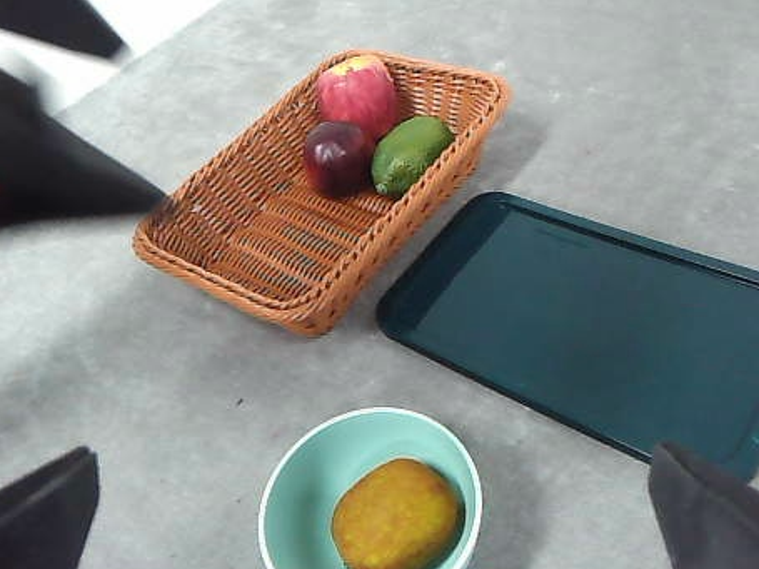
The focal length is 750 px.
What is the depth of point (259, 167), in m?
0.642
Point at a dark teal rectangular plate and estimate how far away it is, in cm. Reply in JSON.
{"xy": [604, 326], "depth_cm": 50.3}
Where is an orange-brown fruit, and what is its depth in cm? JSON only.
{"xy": [396, 519], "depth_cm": 40.1}
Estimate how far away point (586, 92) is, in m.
0.683
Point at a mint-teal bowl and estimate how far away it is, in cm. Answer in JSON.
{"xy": [307, 478], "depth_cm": 44.3}
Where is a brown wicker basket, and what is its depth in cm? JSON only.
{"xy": [262, 234], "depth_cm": 62.8}
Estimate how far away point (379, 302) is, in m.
0.559
